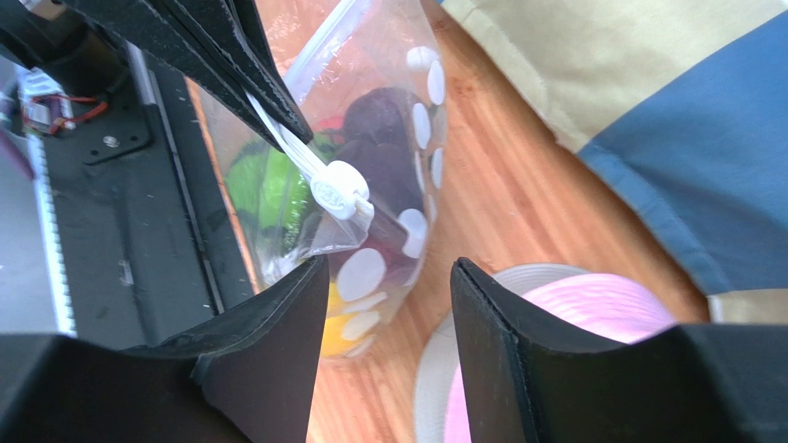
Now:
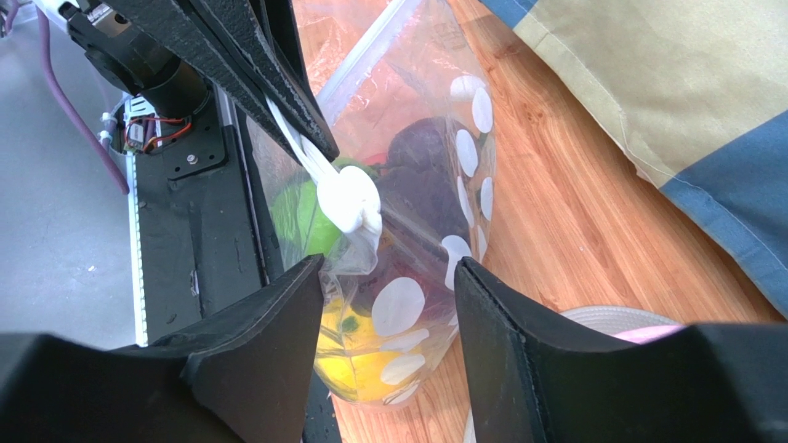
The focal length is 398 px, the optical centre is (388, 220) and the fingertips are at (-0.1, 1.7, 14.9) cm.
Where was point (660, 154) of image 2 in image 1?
[576, 122]
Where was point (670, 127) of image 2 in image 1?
[583, 96]
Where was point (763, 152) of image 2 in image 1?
[657, 117]
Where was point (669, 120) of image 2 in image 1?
[582, 91]
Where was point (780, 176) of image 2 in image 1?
[671, 138]
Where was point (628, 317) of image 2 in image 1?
[553, 271]
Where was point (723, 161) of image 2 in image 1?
[626, 126]
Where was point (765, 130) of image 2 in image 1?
[658, 96]
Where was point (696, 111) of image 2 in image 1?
[604, 82]
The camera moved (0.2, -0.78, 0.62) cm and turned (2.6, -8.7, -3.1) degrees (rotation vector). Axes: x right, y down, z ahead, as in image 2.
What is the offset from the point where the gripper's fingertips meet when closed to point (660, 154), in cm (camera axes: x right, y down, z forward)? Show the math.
Match in image 1: (576, 122)
Lens distortion: small
With the camera's turn undone = (576, 122) rotated by (-2.6, 8.7, 3.1) degrees = (659, 146)
Disparity in y = 146 - 154 = -8 px, too small to triangulate
Estimated depth: about 30.3 cm
Right of the camera: about 21.0 cm
Down from the camera: about -5.0 cm
Offset = (right, down, depth) - fingertips = (21.0, -5.0, 30.3) - (-0.1, 1.7, 14.9) = (21.1, -6.7, 15.4) cm
If I closed now, would that point be between the fingertips? no
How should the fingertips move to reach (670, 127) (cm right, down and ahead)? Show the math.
Match in image 1: (583, 96)
Lens distortion: small
With the camera's turn undone = (583, 96) rotated by (-2.6, 8.7, 3.1) degrees = (668, 118)
Disparity in y = 118 - 127 = -9 px, too small to triangulate
Estimated depth: about 29.2 cm
Right of the camera: about 20.9 cm
Down from the camera: about -6.9 cm
Offset = (right, down, depth) - fingertips = (20.9, -6.9, 29.2) - (-0.1, 1.7, 14.9) = (21.0, -8.6, 14.3) cm
If I closed now, would that point be between the fingertips? no
